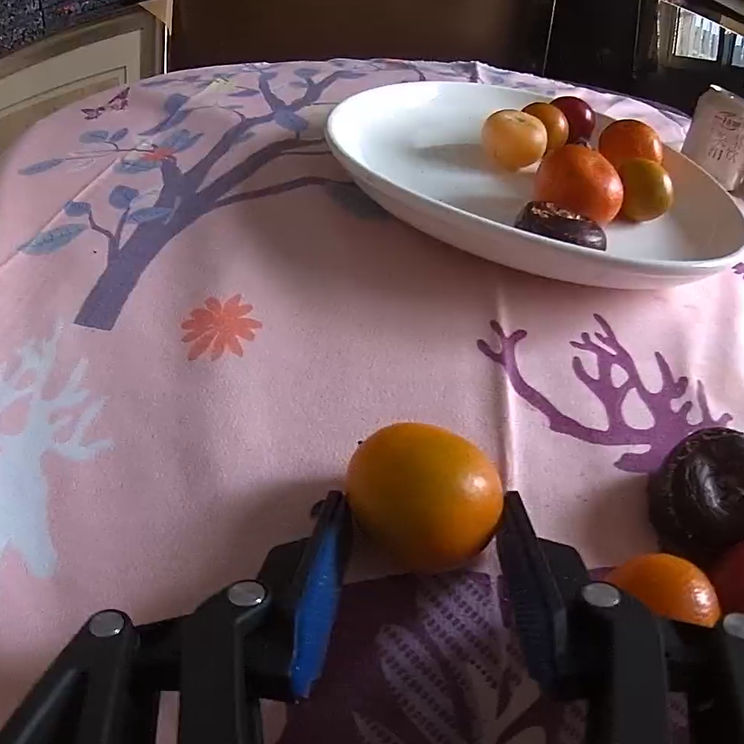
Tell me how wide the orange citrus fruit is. 3.9 centimeters.
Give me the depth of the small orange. 9.3 centimeters.
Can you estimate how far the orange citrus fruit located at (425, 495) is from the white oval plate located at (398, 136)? 25.3 centimeters.
